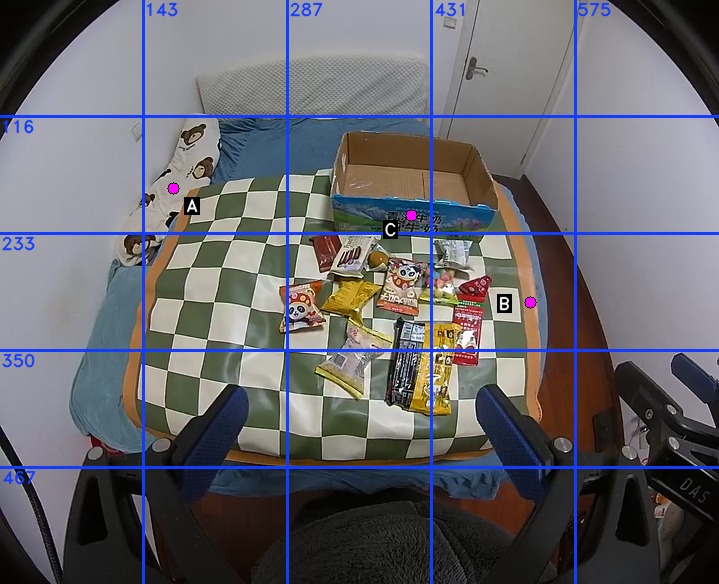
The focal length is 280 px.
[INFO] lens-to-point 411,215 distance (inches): 18.6
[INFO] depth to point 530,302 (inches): 18.2
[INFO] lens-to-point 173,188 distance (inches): 38.3
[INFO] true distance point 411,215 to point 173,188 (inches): 44.7
